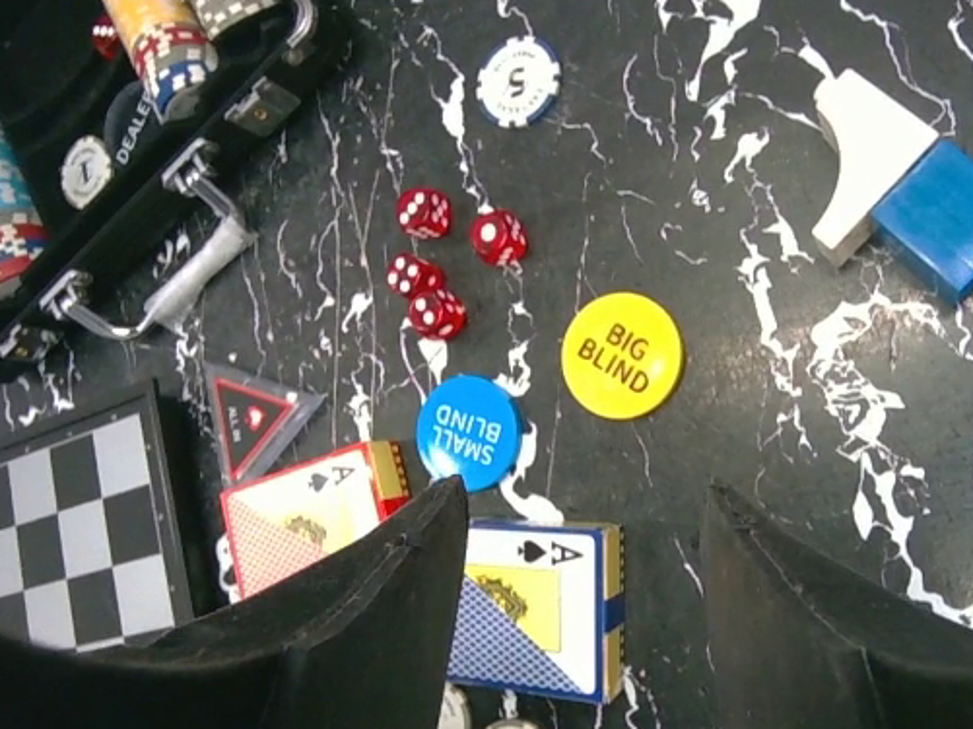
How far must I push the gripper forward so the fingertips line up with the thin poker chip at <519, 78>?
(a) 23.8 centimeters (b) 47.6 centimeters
(a) 23.8 centimeters
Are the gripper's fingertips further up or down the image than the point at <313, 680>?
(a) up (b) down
(a) up
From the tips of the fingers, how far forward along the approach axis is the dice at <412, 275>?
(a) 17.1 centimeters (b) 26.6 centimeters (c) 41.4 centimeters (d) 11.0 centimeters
(a) 17.1 centimeters
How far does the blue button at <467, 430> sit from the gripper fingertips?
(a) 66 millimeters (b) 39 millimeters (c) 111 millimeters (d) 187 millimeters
(d) 187 millimeters
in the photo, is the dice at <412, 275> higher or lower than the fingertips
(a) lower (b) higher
(b) higher
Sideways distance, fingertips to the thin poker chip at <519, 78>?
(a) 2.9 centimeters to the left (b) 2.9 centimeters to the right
(a) 2.9 centimeters to the left
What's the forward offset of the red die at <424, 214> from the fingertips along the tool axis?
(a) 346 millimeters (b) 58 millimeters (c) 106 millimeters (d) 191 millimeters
(d) 191 millimeters
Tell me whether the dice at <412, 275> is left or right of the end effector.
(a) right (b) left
(b) left
